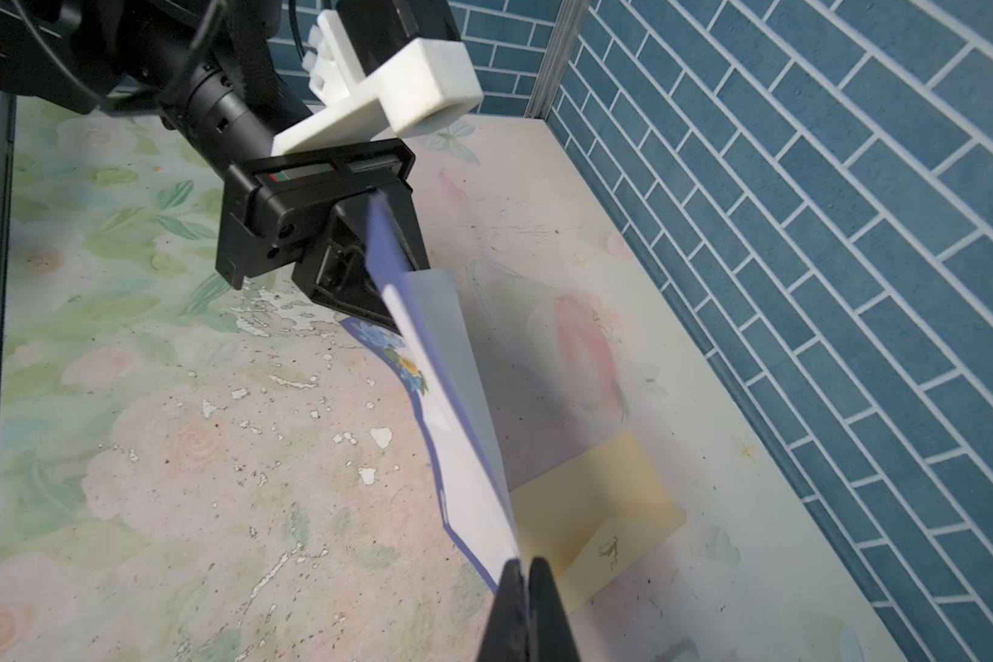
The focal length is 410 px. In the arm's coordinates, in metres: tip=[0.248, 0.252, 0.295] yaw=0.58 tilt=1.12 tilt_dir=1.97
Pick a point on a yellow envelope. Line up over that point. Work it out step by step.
Yellow envelope: at (597, 512)
Spot straight below the gripper: (388, 635)
Error right in the picture ≈ 0.192 m
Error up in the picture ≈ 0.100 m
Picture right, in the arm's axes = (cos(yaw), sin(yaw)) = (cos(0.58), sin(0.58)) = (0.836, 0.548)
Picture up, in the arm's axes = (-sin(yaw), cos(yaw)) = (-0.548, 0.836)
Move = error right × picture right + error up × picture up = 0.192 × (0.836, 0.548) + 0.100 × (-0.548, 0.836) = (0.106, 0.189) m
New position = tip + move = (0.248, 0.252) + (0.106, 0.189) = (0.354, 0.441) m
Distance to move = √(0.106² + 0.189²) = 0.217 m
Lined up before the move (within 0.02 m)? 0.217 ≥ 0.02, so no
